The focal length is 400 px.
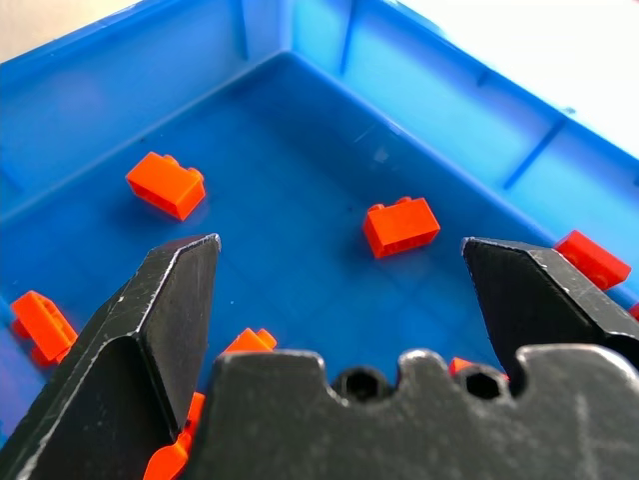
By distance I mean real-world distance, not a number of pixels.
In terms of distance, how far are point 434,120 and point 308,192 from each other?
81 millimetres

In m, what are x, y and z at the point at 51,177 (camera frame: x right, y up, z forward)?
(-0.134, 0.032, 0.199)

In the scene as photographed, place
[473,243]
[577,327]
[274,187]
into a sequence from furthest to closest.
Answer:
[274,187] > [473,243] > [577,327]

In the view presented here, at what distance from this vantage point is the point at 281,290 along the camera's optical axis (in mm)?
186

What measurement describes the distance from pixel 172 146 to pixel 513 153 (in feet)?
0.599

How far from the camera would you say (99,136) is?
0.672 feet

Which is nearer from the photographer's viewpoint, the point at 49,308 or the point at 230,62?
the point at 49,308

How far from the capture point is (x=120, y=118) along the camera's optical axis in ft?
0.681

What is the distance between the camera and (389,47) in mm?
209

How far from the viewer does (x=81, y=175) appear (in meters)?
0.208

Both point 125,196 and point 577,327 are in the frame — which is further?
point 125,196

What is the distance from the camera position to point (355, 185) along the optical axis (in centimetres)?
21.9

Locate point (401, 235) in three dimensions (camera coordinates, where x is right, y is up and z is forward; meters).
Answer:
(0.042, 0.002, 0.188)

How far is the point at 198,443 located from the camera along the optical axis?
44mm

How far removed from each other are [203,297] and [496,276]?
66 mm

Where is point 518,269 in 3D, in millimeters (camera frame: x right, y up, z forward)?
(40, -6, 78)

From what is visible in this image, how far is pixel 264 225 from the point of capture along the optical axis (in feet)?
0.661

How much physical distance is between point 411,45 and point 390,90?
0.029 metres

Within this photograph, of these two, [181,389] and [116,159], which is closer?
[181,389]

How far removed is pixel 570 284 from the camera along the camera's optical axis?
0.068 metres

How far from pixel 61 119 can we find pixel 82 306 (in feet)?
0.291

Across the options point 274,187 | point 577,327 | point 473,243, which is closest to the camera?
point 577,327

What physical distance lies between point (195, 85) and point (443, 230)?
0.538 ft
